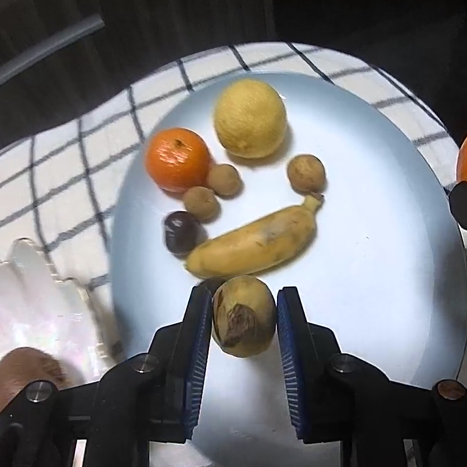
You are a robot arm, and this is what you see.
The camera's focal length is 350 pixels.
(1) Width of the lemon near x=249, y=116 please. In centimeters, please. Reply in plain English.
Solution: To fit around the lemon near x=249, y=116, the fingers should spread 5.1 cm.
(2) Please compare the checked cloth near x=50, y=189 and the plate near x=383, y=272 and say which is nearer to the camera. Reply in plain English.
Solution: Of the two, the checked cloth near x=50, y=189 and the plate near x=383, y=272, the one nearest the camera is the plate.
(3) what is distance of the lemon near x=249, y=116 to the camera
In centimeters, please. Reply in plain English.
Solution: From where the picture was taken, the lemon near x=249, y=116 is about 23.6 cm away.
